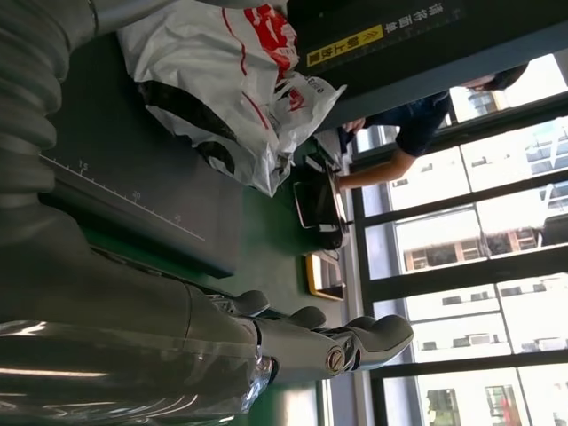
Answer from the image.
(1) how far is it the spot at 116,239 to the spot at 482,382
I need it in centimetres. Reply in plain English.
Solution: Going straight from the spot at 116,239 to the spot at 482,382 covers 291 centimetres.
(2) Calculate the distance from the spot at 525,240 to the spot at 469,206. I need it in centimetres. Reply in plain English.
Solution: A string stretched from the spot at 525,240 to the spot at 469,206 would measure 49 centimetres.
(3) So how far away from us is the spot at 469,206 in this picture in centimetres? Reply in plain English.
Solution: The spot at 469,206 has a depth from the camera of 296 centimetres.
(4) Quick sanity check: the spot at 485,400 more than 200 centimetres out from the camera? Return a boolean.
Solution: True
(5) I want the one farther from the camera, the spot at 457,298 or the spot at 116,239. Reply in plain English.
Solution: Comparing the spot at 457,298 with the spot at 116,239, the object at greater depth is the spot at 457,298.
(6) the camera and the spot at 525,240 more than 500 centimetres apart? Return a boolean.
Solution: False
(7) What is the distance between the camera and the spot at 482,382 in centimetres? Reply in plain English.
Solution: Measured from the camera, the spot at 482,382 is 253 centimetres away.
